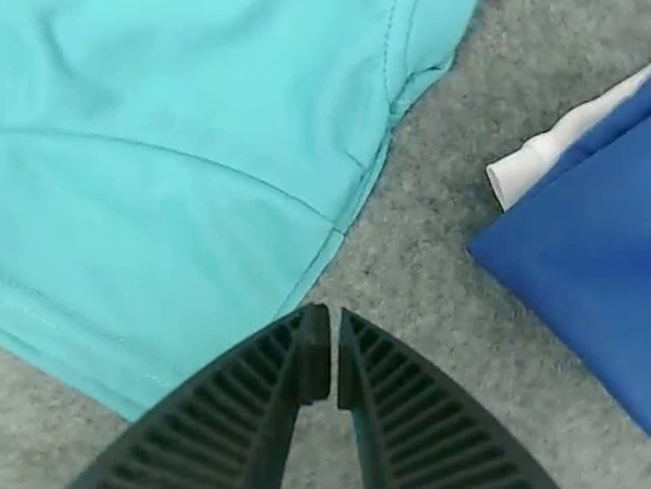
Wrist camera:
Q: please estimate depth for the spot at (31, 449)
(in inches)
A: 9.5
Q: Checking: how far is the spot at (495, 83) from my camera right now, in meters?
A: 0.248
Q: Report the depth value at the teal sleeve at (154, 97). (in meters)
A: 0.235
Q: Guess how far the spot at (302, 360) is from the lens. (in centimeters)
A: 12.5
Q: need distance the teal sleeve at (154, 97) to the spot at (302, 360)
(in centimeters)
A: 14.7
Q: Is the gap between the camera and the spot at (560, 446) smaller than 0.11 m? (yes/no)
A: No
